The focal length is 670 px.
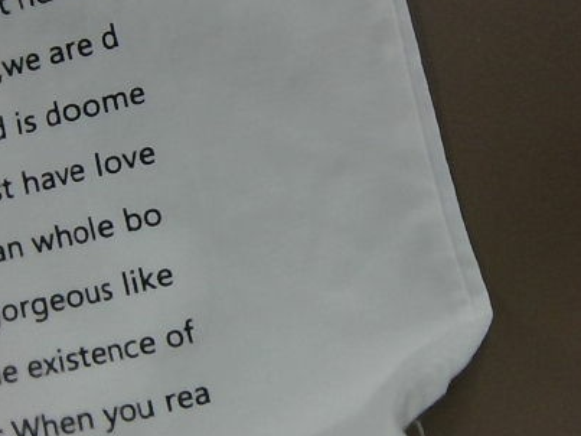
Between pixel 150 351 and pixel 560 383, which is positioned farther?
pixel 150 351

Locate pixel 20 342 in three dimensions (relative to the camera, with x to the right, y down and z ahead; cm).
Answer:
(-9.9, 4.6, 26.0)

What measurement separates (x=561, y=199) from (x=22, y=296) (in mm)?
199

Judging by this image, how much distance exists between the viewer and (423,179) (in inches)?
9.11

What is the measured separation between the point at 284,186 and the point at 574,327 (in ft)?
0.367

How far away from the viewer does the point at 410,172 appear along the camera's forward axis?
23.2 cm

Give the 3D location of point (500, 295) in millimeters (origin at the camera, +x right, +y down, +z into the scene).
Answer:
(73, 27, 230)

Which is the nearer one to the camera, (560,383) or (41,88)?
(560,383)

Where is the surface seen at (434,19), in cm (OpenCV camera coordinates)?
(5.1, -7.0, 22.9)

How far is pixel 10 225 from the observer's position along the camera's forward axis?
0.847ft

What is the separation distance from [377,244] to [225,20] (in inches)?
3.84

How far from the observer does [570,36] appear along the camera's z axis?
0.726 ft

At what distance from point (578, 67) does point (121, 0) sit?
166mm

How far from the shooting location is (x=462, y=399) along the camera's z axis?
0.234 m

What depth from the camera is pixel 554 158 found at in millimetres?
224

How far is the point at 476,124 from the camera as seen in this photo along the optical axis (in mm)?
228

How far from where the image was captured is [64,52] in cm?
25.1

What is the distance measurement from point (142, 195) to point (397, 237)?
0.094 meters

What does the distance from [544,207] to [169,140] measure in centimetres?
13.6

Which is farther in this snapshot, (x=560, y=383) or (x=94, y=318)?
(x=94, y=318)

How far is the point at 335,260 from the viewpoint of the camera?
0.238 m
